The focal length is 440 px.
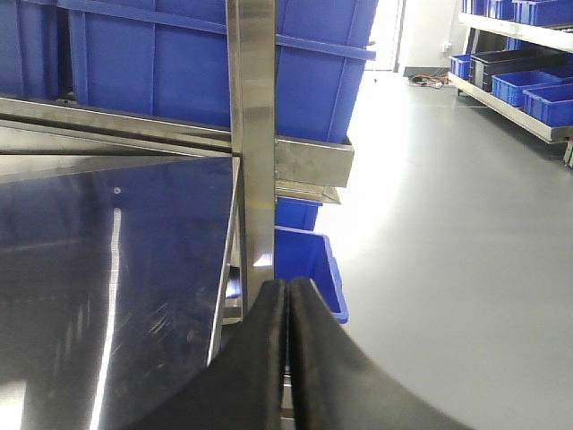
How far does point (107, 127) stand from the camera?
2.251 ft

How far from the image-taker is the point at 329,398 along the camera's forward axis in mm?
66

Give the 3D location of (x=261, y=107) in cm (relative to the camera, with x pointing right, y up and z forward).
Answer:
(-3.4, 13.1, 62.8)

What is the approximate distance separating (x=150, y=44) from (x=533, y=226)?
6.621 feet

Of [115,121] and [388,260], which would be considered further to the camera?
[388,260]

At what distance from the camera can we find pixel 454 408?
1189 millimetres

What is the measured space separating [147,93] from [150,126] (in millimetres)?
68

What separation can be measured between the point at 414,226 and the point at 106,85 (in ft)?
5.514

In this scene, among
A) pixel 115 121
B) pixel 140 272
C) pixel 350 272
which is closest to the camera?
pixel 140 272

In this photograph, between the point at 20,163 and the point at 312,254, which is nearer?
the point at 20,163

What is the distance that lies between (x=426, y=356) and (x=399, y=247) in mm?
635

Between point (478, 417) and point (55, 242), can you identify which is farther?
point (478, 417)

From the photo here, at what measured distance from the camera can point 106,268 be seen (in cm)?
40.2

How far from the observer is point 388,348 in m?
1.389

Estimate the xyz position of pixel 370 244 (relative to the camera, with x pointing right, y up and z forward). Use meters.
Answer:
(0.368, -0.192, 1.943)

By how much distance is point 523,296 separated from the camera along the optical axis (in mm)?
1635

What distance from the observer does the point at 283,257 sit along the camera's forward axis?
4.207 ft

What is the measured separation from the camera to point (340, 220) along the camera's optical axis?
6.977ft

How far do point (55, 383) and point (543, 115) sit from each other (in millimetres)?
3155

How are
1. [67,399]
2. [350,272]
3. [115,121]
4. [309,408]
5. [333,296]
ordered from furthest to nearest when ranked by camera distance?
[350,272] > [333,296] > [115,121] > [67,399] > [309,408]

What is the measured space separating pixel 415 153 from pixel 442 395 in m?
2.009

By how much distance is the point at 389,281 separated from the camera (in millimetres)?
1699

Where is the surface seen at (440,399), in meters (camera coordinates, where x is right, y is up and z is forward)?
(0.419, -0.539, 1.212)
